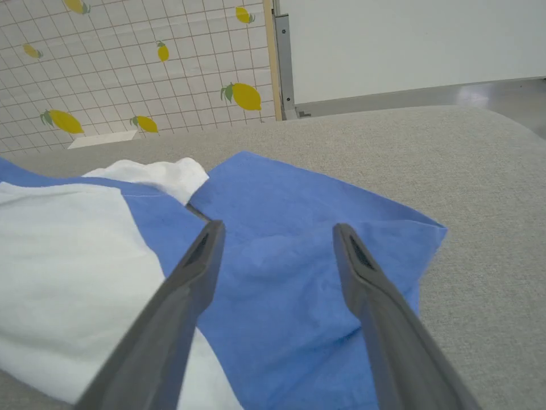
Which sits further from the lens, the lemon-patterned grid wall at (x=92, y=68) or pixel (x=324, y=350)? -> lemon-patterned grid wall at (x=92, y=68)
Which of pixel (x=133, y=68) and pixel (x=411, y=119) is the camera farther from? -> pixel (x=133, y=68)
I'm wondering how far pixel (x=133, y=68) is from the lemon-patterned grid wall at (x=92, y=68). Measure in inches. Just the number. -> 4.7
how far is pixel (x=411, y=119) from pixel (x=19, y=127) in real life
Measure in inches. Just the number. -> 45.7
Let me know the depth of pixel (x=19, y=127). Measure in inches. Just the number. -> 35.0
Depth estimate for pixel (x=61, y=210), please. Measure in inches. Just the number. -> 8.1
